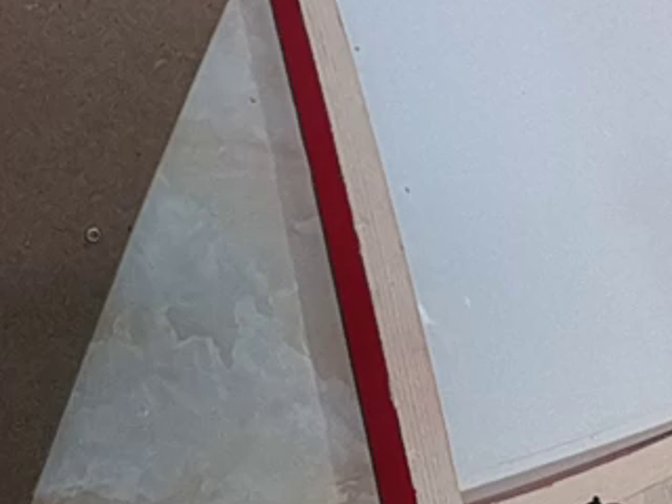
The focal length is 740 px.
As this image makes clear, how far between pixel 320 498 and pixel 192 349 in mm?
59

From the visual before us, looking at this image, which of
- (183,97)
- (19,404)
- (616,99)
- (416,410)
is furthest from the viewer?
(616,99)

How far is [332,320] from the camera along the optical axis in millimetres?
237

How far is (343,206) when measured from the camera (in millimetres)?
236

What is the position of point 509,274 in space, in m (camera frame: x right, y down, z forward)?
(0.063, 0.008, 0.265)

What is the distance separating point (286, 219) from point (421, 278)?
0.048m

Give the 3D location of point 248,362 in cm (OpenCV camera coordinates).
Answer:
(-2.6, 3.3, 22.0)

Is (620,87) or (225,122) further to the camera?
(620,87)

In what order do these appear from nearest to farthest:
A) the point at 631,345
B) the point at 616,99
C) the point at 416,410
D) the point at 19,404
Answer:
the point at 19,404 → the point at 416,410 → the point at 631,345 → the point at 616,99

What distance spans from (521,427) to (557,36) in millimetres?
182

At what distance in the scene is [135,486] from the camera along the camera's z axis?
0.192 meters

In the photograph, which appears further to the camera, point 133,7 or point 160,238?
point 133,7

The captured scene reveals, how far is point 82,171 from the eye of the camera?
214mm

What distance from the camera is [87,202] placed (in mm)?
211

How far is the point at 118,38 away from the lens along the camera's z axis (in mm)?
236

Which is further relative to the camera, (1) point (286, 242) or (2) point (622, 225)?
(2) point (622, 225)

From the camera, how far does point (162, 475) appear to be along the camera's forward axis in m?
0.196

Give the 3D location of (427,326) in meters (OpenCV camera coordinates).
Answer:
(0.030, 0.024, 0.241)

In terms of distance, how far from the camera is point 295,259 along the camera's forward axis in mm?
239

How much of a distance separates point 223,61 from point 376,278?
3.70 inches

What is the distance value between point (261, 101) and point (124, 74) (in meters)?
0.049

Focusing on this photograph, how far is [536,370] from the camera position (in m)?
0.257

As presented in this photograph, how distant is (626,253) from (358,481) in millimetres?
153
